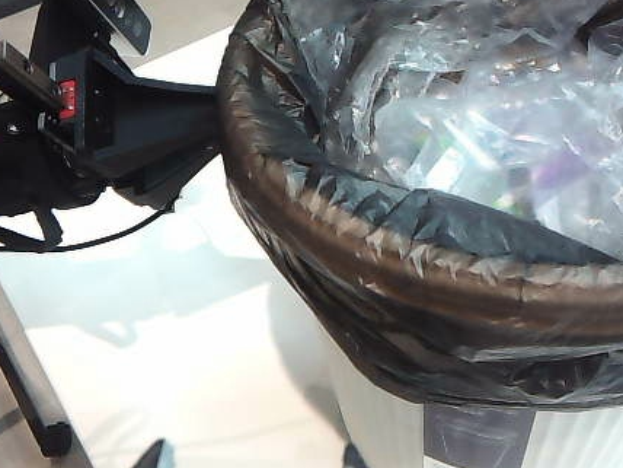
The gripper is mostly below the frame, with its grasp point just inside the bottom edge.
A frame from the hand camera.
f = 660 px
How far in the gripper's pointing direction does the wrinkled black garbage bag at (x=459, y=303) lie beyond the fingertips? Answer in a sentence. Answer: Measured along the approach axis, the fingertips are short of the wrinkled black garbage bag at (x=459, y=303) by 8.3 centimetres.
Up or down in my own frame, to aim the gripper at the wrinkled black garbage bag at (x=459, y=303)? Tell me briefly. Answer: Shift down.
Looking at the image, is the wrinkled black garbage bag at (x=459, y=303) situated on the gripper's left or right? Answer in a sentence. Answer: Measured against the claw, the wrinkled black garbage bag at (x=459, y=303) lies right.
